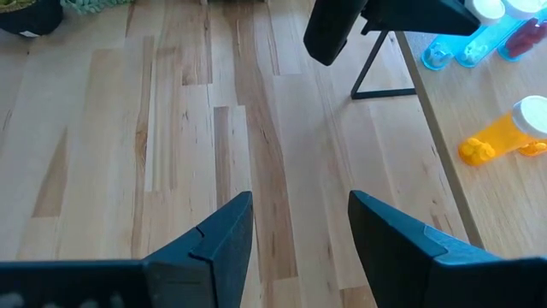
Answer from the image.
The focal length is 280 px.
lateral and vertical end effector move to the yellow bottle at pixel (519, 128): 14 cm right / 1 cm up.
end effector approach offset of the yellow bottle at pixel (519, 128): 7 cm.
